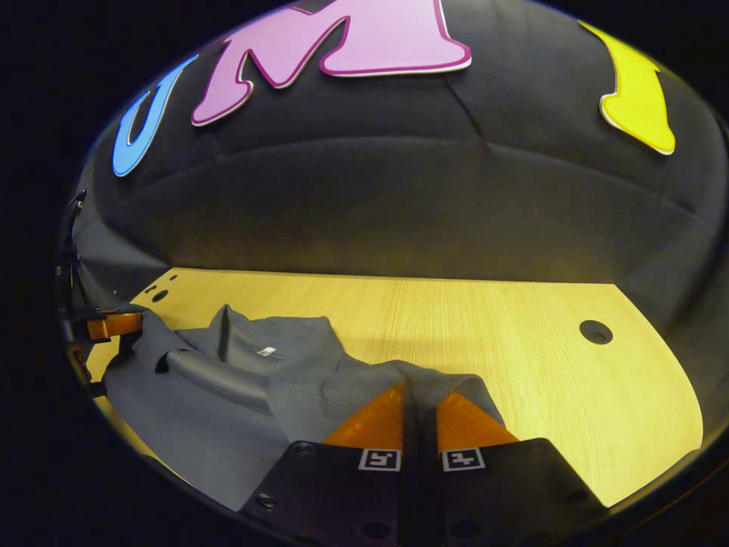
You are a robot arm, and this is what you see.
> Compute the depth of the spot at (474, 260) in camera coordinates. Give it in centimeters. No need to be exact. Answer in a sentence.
The range from the camera to the spot at (474, 260) is 32cm.
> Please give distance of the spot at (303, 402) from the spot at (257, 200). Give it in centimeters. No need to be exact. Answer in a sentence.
In the real scene, the spot at (303, 402) and the spot at (257, 200) are separated by 29cm, point to point.
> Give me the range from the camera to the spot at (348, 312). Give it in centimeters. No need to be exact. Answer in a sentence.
The spot at (348, 312) is at a depth of 33cm.
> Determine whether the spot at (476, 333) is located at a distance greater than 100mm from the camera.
Yep.
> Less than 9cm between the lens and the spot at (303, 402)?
Nope.
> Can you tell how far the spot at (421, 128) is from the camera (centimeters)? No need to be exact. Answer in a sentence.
The spot at (421, 128) is at a depth of 20cm.
